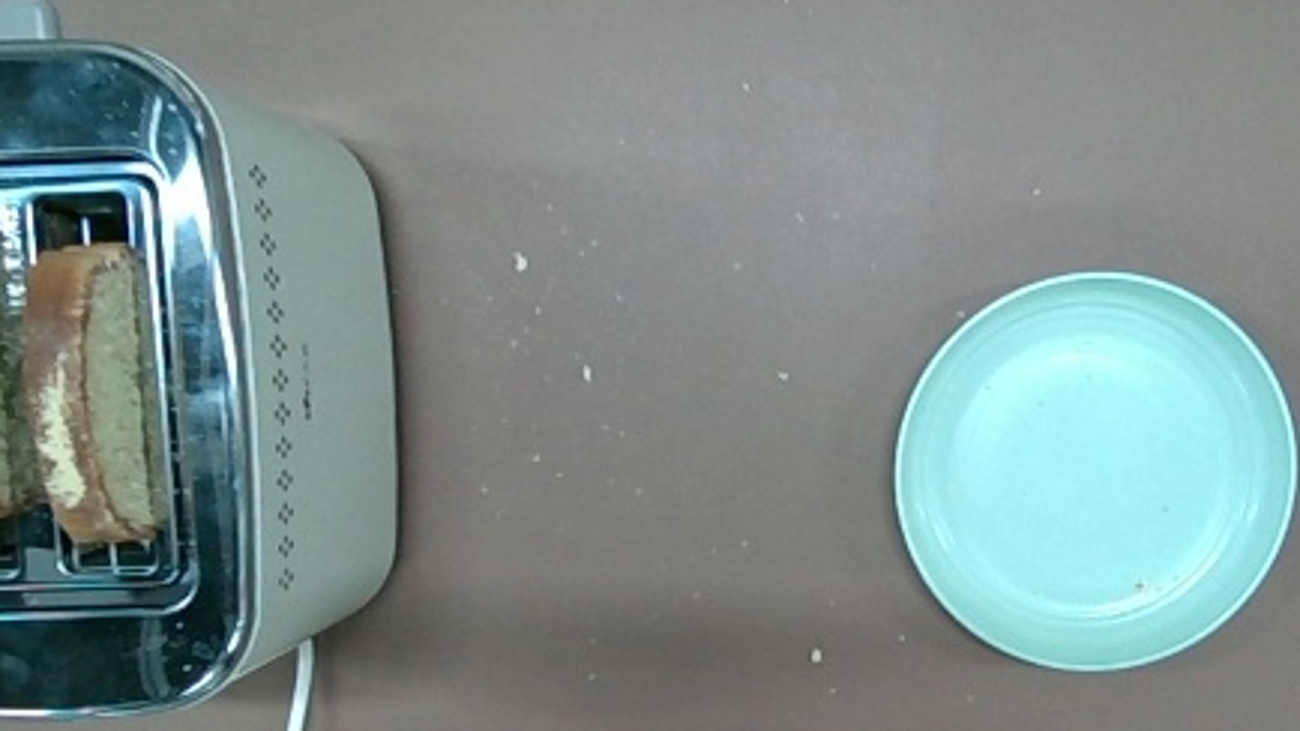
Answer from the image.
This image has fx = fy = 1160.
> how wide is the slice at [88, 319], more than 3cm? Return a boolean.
true
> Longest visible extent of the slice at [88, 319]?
10.1cm
